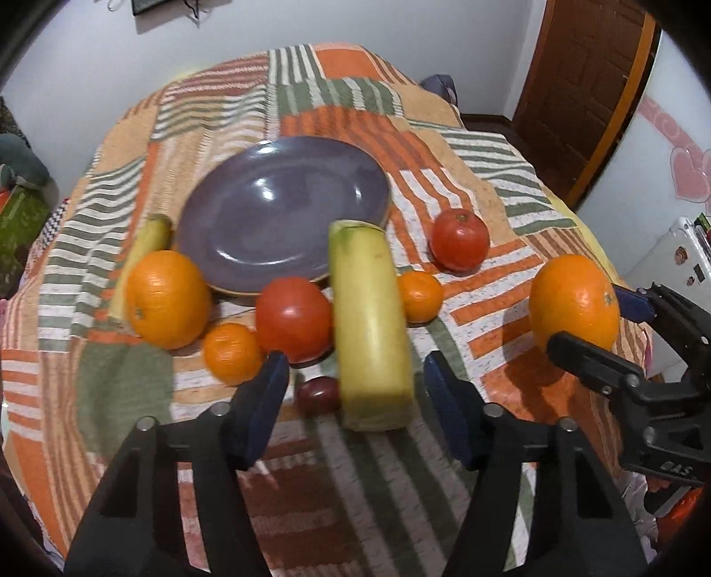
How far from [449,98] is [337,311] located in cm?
145.9

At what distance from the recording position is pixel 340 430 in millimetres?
132

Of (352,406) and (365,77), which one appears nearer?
(352,406)

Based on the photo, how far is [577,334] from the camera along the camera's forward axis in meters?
0.096

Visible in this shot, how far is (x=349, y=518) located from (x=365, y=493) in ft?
0.055

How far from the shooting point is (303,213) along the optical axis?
22.3 centimetres

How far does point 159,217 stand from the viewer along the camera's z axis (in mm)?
199

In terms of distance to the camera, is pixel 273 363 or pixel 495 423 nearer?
pixel 495 423

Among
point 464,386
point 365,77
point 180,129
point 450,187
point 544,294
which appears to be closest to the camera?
point 464,386

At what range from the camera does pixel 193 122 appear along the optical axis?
11.82 inches

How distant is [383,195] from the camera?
0.219 m

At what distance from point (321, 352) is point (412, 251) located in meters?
0.106

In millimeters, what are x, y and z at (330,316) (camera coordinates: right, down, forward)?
(-14, 17, 146)

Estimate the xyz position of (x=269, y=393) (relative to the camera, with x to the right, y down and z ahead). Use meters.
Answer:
(-0.031, 0.038, 0.087)

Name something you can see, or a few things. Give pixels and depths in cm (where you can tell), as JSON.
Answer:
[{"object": "small dark red fruit", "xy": [317, 395], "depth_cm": 13.7}, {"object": "purple plate", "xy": [275, 213], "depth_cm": 22.4}, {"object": "wooden door", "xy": [586, 89]}]

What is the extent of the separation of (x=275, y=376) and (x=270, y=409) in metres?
0.013

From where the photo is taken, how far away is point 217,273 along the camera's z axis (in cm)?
18.5

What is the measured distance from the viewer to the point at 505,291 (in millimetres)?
185
